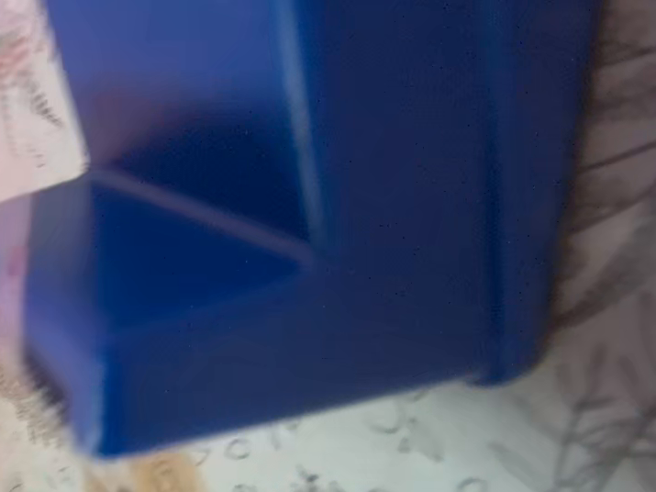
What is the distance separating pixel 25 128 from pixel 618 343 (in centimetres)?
19.3

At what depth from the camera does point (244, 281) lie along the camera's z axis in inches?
2.43

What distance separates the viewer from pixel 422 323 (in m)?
0.079

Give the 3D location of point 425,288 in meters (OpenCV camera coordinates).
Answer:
(0.010, 0.004, 0.077)

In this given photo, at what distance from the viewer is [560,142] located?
0.283 feet

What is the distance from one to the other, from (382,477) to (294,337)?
0.067 metres

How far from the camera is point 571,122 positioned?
87mm

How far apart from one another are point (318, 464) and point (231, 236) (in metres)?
0.078

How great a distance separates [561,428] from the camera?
0.102 metres

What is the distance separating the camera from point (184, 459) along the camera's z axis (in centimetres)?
16.7

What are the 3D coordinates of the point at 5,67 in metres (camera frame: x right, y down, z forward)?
(-0.124, -0.065, 0.214)

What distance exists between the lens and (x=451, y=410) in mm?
113

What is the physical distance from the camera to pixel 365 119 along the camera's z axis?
6.3cm

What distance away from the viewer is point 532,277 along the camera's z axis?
8.9 cm

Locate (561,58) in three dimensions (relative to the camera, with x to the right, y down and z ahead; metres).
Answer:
(0.025, -0.021, 0.081)

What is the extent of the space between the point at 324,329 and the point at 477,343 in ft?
0.086

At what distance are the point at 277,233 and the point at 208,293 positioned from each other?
11mm

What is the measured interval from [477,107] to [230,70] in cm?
2.7
